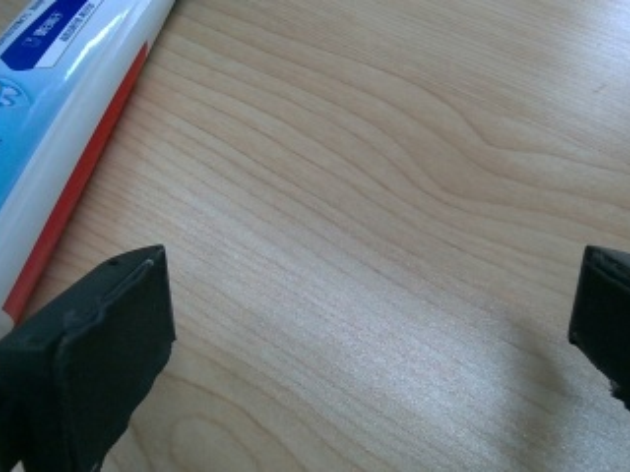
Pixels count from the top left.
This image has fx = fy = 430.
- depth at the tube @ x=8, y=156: 11 centimeters.
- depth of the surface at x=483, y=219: 13 centimeters.
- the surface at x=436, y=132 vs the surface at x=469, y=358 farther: The surface at x=436, y=132.
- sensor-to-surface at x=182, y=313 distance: 12 centimeters.
